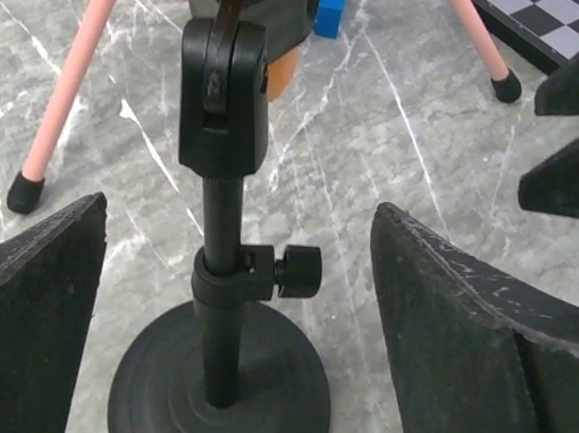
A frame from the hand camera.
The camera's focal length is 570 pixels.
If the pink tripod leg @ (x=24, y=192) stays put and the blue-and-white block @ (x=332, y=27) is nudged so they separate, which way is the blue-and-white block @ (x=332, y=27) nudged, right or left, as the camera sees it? right
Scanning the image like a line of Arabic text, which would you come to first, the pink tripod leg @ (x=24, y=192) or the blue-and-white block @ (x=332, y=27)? the blue-and-white block
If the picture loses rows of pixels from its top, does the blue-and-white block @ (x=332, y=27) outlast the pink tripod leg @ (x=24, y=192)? no
